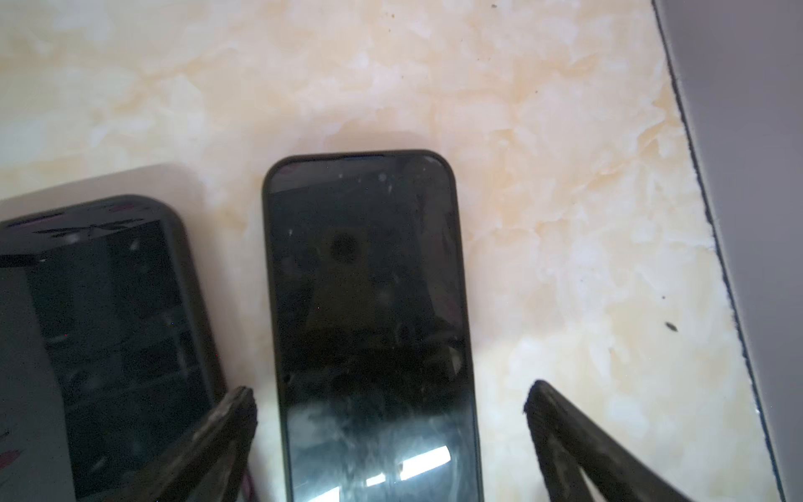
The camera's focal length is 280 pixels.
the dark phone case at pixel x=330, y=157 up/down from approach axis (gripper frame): 6.5 cm up
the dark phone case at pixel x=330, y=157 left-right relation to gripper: left
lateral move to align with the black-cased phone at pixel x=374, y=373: 0.4 cm to the left
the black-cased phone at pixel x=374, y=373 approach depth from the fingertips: 1.3 cm
